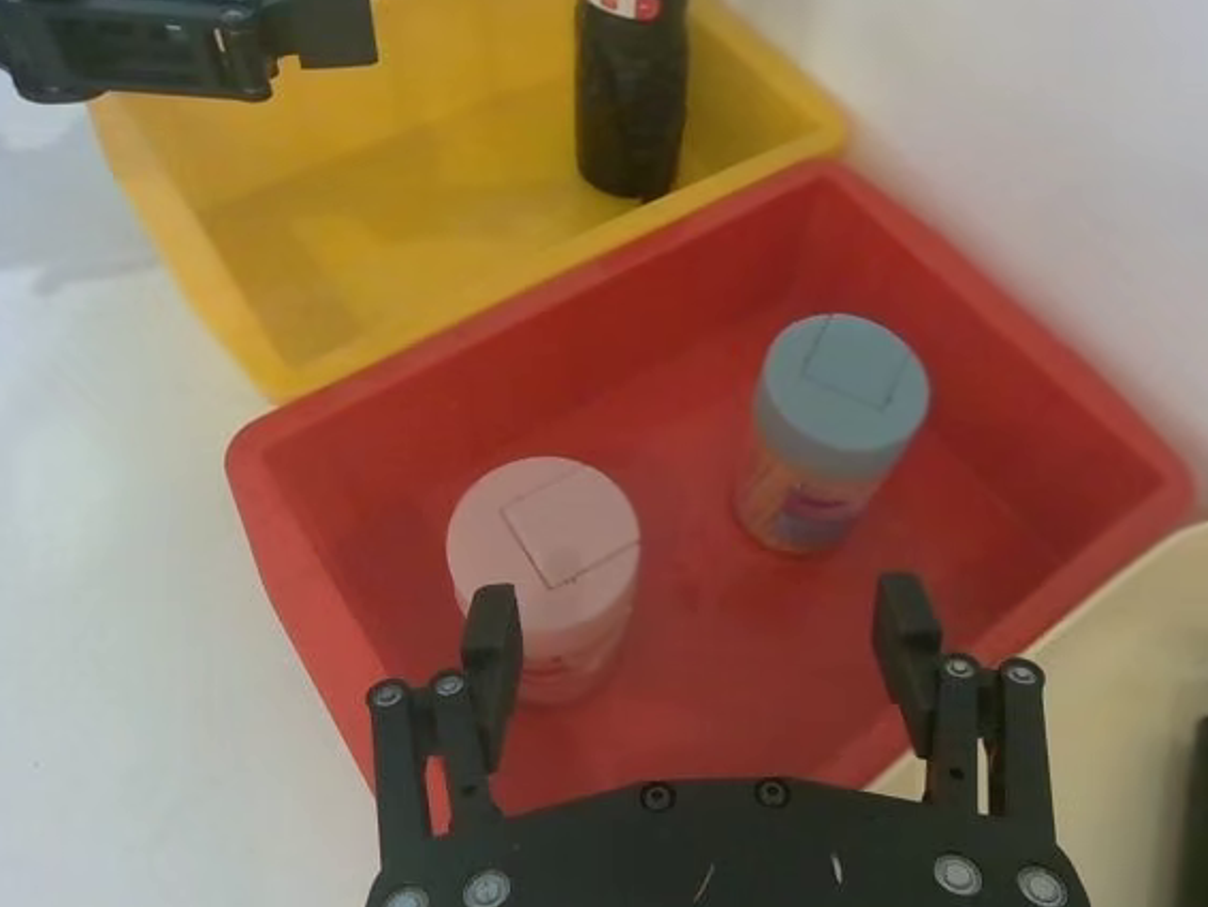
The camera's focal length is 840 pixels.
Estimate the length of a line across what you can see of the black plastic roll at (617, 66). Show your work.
Actual size: about 4.4 cm
Endpoints: (578, 65), (689, 68)
Size in the image = sqrt((689 - 578)^2 + (68 - 65)^2) = 111 px
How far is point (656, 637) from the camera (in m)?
0.285
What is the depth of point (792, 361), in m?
0.246
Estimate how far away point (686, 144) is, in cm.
38.8
